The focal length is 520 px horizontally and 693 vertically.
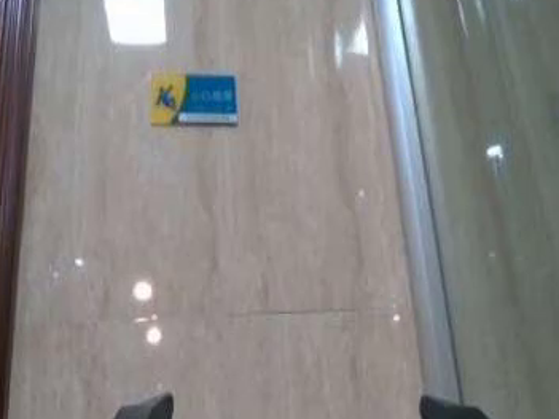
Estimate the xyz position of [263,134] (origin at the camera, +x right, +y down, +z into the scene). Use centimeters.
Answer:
(-2.2, -8.0, 74.5)

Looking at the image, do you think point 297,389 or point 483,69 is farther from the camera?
point 483,69

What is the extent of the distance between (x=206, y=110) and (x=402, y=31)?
31.9cm

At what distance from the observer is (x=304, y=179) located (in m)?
0.734

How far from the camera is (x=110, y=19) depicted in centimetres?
76.2

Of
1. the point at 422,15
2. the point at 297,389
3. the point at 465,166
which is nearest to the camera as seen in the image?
the point at 297,389

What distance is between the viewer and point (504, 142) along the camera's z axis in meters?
0.691

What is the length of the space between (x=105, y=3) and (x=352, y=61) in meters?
0.377

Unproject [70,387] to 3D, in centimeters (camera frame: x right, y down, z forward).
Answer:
(-24.4, 15.6, 59.4)

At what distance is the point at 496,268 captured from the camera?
67.1cm

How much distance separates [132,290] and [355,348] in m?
0.290

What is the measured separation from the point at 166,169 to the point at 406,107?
0.357 m

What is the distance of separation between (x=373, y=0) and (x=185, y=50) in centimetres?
31.3

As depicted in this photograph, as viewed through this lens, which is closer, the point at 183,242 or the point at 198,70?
the point at 183,242

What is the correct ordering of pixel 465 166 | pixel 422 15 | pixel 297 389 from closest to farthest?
pixel 297 389 < pixel 465 166 < pixel 422 15

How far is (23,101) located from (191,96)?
22.3cm

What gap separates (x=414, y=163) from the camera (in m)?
0.746

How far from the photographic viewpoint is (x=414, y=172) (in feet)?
2.436

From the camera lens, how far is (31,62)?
70.5cm

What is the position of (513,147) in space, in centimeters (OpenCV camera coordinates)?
(30.4, -6.0, 67.7)

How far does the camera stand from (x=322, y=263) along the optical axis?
0.698 meters

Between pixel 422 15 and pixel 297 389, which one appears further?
pixel 422 15

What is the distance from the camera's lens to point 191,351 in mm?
631
